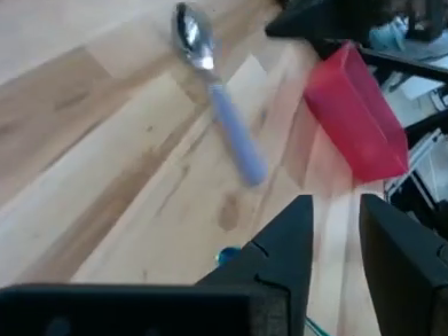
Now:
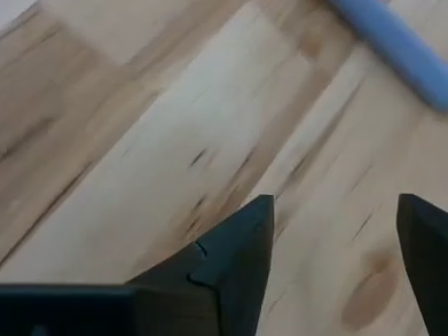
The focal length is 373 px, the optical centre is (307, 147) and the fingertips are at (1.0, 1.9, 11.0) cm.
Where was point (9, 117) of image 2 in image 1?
[67, 88]
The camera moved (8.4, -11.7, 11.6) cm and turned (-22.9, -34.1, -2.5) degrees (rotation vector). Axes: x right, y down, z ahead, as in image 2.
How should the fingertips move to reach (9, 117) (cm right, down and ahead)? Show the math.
In image 1: (67, 88)
Lens distortion: small
Corrected for the turn = (67, 88) rotated by (22.9, 34.1, 2.5) degrees = (310, -68)
Disparity in x = 310 - 9 = 301 px
Pixels from centre = 310 - 307 = 3 px
Depth = (focal length * move right - pixels from centre * move ahead) / disparity = (373 * 8.4 - 3 * 11.6) / 301 = (3133.2 - 34.8) / 301 = 3098.4 / 301 = 10.3 cm
Right of the camera = (x - centre x) * depth / focal length = (9 - 307) * 10.3 / 373 = -8.2 cm
Down from the camera = (y - centre y) * depth / focal length = (117 - 147) * 10.3 / 373 = -0.8 cm
From the fingertips = (right, down, depth) - fingertips = (-8.2, -0.8, 10.3) - (1.0, 1.9, 11.0) = (-9.2, -2.7, -0.7) cm
Is that point where the fingertips would close? no
